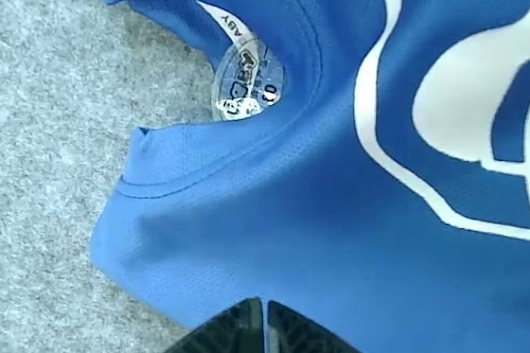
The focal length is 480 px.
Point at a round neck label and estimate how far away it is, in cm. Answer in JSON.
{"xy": [250, 73], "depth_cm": 16.3}
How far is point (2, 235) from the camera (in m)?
0.210
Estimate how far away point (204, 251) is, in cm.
16.4
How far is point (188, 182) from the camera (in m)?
0.149
